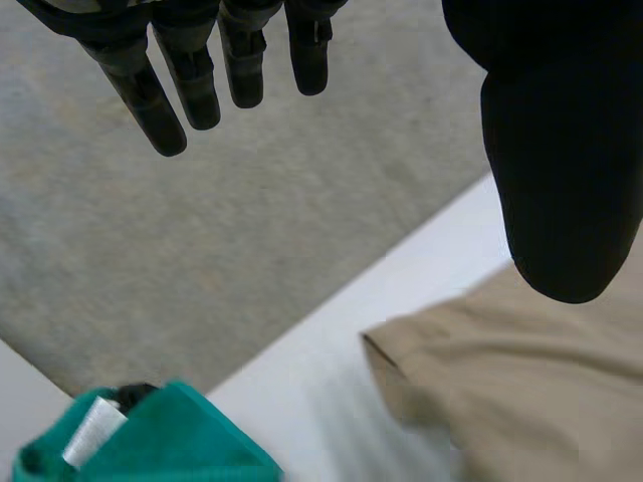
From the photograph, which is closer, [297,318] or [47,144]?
[47,144]

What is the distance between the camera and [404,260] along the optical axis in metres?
0.612

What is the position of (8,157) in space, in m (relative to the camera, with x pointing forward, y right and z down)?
(0.493, -0.396, -0.110)

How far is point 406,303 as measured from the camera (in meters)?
0.518

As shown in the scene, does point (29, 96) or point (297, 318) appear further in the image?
point (297, 318)

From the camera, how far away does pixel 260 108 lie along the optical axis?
0.559 m

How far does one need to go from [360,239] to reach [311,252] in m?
0.083

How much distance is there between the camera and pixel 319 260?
63.6 cm

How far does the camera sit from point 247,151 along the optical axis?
56.8 centimetres

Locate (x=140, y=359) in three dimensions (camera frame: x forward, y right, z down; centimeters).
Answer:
(59.5, -27.7, 17.6)

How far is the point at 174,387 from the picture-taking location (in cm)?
34.2

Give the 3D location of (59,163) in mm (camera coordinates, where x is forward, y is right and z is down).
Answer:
(509, -342, -106)

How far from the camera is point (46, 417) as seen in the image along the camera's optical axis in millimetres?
547

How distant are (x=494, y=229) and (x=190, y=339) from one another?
475 millimetres

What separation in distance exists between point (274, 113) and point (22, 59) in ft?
1.020

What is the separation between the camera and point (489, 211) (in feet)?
1.894

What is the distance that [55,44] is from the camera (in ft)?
1.574

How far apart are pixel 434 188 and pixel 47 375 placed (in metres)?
0.659

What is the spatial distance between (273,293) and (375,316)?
17.5cm

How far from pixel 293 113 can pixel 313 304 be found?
0.300 m
